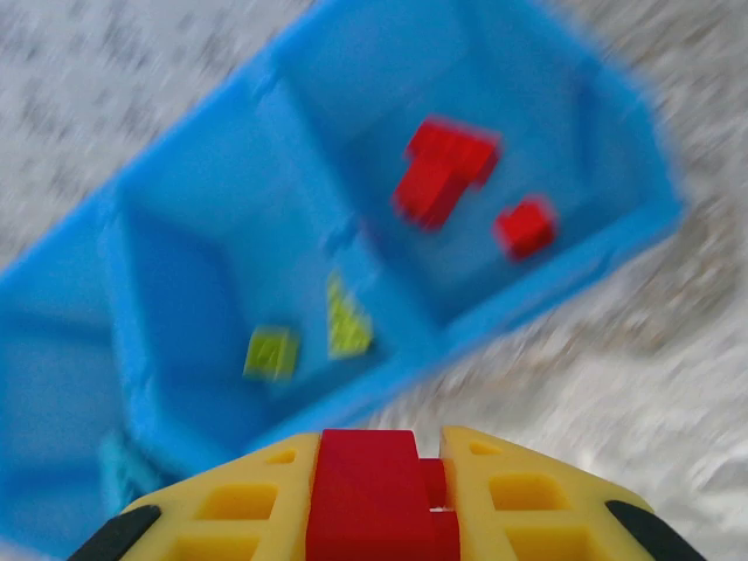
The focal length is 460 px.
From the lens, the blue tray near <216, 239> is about 42.7cm away.
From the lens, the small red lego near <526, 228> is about 28.0cm away.
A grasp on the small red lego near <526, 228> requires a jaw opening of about 3.5cm.
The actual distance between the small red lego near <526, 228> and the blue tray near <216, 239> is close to 28.3cm.
